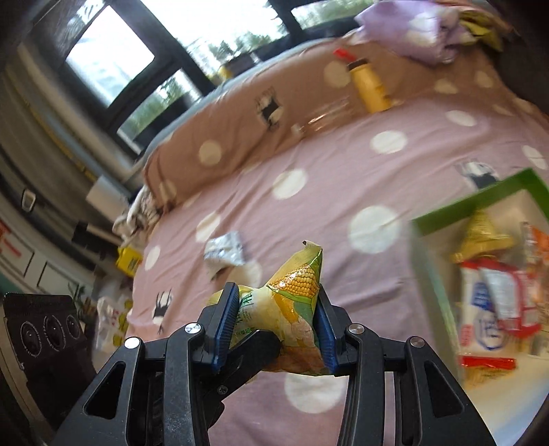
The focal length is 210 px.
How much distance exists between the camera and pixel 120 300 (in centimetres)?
71.7

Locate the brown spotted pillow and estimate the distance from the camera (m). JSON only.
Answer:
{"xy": [223, 134], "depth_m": 0.510}

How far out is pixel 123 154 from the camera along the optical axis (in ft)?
3.42

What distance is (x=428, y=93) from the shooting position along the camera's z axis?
13.28 inches

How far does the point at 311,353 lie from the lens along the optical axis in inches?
3.26

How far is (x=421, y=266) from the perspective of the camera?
189 mm

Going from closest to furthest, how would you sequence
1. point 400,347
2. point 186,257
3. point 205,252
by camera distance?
1. point 400,347
2. point 205,252
3. point 186,257

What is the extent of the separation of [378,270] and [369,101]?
1.329 ft

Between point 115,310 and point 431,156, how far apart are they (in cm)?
110.6

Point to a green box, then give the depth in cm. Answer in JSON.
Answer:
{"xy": [443, 216], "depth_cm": 15.1}

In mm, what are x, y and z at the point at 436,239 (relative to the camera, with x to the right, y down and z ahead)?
(173, 6, 175)

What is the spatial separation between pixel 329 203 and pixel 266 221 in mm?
110

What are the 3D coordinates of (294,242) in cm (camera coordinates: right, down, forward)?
(3.1, 1.2, 30.3)

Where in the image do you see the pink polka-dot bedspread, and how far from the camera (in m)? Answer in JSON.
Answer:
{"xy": [326, 178], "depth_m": 0.344}

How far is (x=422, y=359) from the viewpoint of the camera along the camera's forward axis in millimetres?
50

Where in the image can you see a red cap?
(345, 55)

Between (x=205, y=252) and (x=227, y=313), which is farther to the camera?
(x=205, y=252)

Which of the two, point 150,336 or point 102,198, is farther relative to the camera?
point 102,198

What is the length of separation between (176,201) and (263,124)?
0.36m

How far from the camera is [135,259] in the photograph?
2.688ft

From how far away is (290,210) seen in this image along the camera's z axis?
0.34 m
